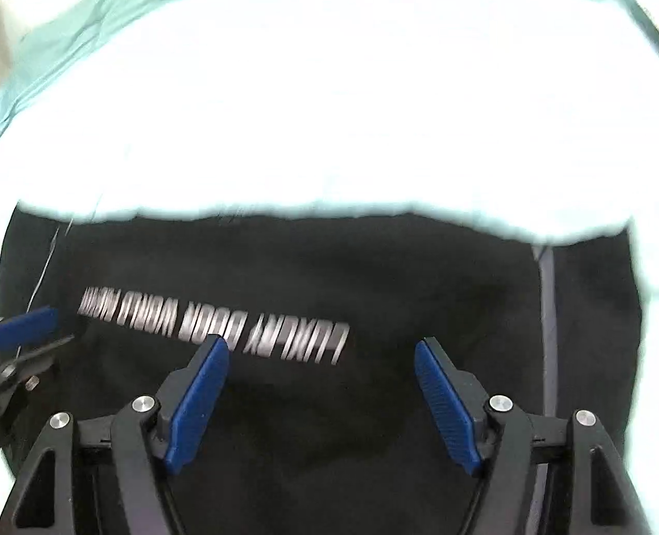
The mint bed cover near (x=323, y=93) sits 11.0 inches from the camera.
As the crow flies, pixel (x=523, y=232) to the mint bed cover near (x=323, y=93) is 8.7 inches.
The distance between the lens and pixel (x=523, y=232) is 8.4 inches.
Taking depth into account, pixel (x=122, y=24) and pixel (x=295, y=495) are 32.6 inches apart.
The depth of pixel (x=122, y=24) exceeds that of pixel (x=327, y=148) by 6.6 inches.
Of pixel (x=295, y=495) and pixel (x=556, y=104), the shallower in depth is pixel (x=295, y=495).
